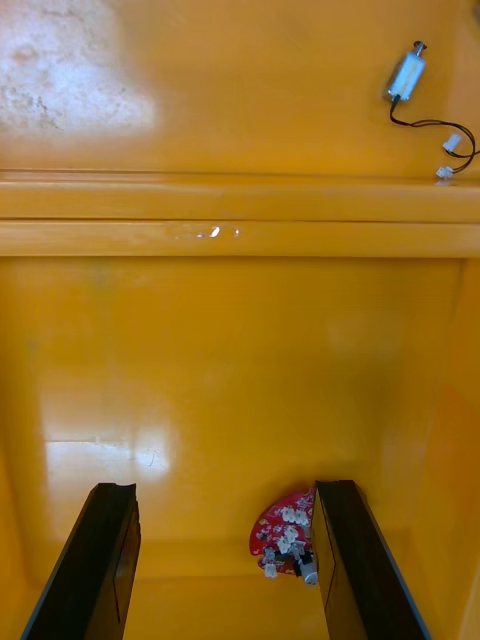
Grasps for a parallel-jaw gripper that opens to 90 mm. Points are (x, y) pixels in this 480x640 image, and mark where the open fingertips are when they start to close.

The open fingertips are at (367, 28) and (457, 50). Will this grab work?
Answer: No

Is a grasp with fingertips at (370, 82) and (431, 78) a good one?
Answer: Yes

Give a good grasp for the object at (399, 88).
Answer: [[374, 64], [427, 95]]

